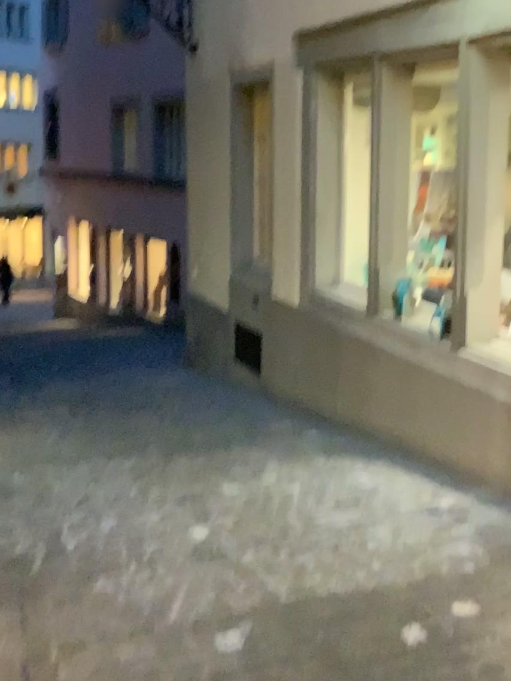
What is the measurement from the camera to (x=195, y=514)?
14.7 ft

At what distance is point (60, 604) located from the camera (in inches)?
138

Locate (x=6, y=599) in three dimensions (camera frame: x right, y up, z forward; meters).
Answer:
(-0.89, -0.92, 3.57)

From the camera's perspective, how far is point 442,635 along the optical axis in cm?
307

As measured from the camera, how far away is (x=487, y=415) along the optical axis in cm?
497

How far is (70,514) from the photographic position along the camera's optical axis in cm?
455

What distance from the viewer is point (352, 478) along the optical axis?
5011mm

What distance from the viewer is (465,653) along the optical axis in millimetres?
2933

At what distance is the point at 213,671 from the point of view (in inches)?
115

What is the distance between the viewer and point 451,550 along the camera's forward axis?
12.6ft
